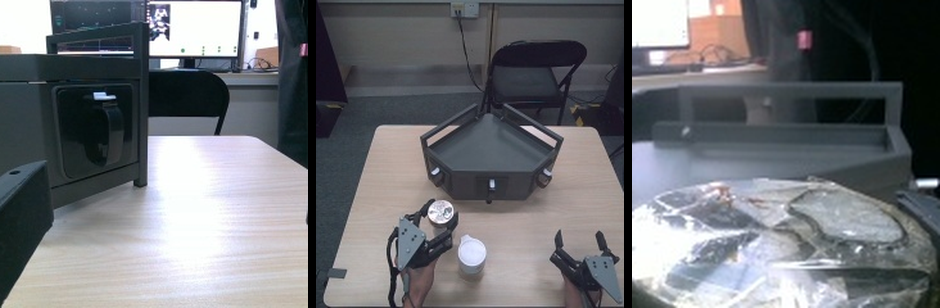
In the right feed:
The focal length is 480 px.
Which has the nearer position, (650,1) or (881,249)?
(881,249)

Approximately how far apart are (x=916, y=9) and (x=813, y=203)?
163.6 centimetres

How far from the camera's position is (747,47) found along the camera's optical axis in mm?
2176

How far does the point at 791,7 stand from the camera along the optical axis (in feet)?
5.33

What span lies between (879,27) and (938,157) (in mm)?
486

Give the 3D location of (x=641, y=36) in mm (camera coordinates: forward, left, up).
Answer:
(1901, 580, 472)

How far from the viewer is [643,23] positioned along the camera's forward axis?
74.80 inches

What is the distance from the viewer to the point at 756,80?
6.417ft

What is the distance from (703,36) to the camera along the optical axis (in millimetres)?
2150

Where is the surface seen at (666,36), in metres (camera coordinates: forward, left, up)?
(1.963, 0.496, 0.483)

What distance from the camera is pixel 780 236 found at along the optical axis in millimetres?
87

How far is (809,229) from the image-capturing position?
90 millimetres

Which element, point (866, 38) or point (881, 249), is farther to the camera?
point (866, 38)

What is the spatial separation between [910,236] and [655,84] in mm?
1694

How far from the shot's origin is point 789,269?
0.256 ft

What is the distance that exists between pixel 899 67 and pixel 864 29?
17.7 cm

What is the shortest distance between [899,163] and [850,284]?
260 mm

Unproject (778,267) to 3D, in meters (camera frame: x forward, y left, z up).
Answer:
(0.079, 0.001, -0.019)

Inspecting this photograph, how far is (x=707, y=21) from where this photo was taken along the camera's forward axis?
2.15 meters

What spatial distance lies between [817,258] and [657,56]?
202.6 centimetres
